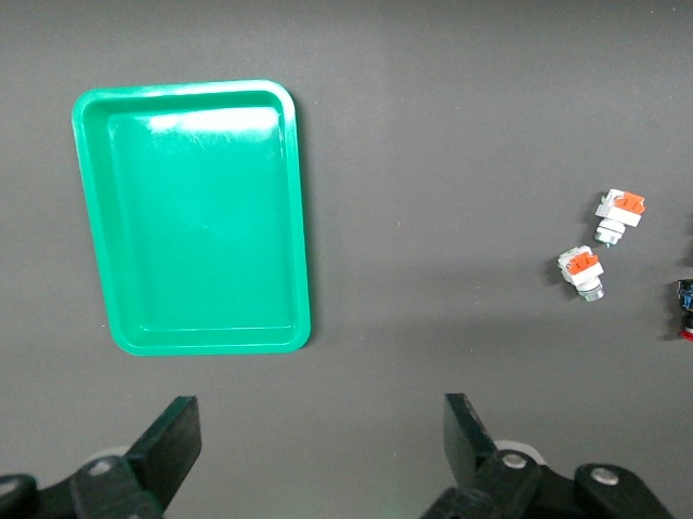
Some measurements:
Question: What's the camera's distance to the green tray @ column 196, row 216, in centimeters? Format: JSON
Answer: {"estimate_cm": 53}

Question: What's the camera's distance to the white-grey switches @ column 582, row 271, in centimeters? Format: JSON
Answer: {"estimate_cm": 50}

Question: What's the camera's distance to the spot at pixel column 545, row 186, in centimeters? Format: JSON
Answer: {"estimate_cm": 51}

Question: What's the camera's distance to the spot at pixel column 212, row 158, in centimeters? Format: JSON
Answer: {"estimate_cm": 52}

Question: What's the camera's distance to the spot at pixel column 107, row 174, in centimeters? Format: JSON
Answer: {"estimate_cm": 52}

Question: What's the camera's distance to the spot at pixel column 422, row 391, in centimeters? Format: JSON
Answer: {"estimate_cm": 58}

